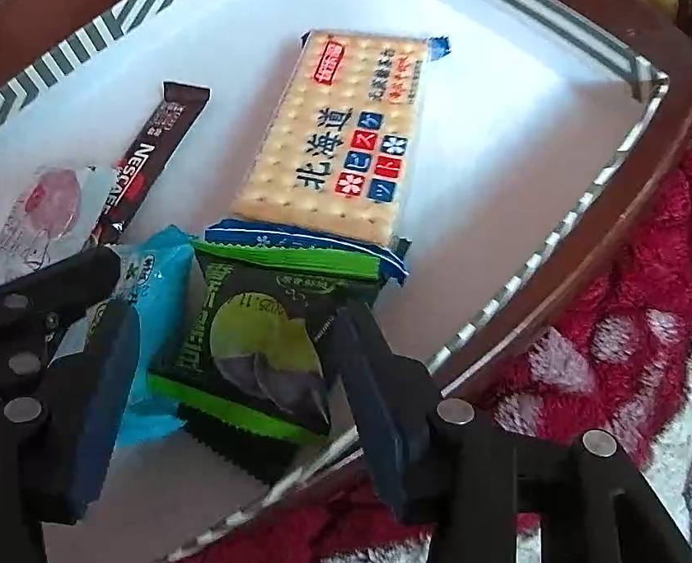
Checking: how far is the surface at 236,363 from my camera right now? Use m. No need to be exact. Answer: 0.14
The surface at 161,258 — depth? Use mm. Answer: 161
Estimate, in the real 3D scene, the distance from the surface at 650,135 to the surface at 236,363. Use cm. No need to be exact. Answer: 21
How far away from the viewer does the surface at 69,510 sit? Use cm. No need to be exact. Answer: 6
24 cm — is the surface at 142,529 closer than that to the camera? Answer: yes
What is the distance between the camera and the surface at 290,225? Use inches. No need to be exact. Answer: 6
